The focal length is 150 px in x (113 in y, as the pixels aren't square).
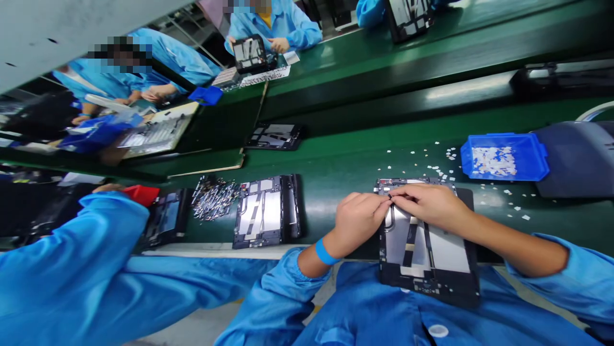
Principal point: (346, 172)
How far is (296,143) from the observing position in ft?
1.849

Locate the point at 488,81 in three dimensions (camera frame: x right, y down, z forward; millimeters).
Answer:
(472, -402, 507)

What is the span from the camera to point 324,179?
483 mm

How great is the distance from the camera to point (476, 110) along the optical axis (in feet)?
1.484

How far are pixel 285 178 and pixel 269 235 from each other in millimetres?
211

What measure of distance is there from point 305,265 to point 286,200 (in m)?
0.235

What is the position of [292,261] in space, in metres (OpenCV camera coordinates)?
(-0.104, 0.224, 0.292)

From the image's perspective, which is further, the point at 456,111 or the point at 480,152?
the point at 456,111

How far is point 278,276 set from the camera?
0.281m

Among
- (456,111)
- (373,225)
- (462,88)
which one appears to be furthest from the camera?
(462,88)

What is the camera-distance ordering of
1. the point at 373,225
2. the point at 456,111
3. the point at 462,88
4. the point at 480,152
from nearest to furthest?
1. the point at 373,225
2. the point at 480,152
3. the point at 456,111
4. the point at 462,88

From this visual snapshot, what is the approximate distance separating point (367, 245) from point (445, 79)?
0.743m

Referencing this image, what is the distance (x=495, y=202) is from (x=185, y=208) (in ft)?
3.286

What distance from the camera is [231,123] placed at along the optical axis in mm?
727

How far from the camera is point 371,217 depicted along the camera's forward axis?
0.251 metres

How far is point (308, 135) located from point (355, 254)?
512mm

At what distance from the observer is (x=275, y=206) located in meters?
0.429

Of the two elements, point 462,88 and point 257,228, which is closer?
point 257,228

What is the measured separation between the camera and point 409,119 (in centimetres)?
49.9

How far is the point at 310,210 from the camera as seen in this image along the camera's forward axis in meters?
0.459

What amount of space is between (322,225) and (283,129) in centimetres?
49.0

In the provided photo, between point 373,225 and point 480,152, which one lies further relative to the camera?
point 480,152

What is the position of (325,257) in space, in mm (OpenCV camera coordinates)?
(-37, 192, 264)
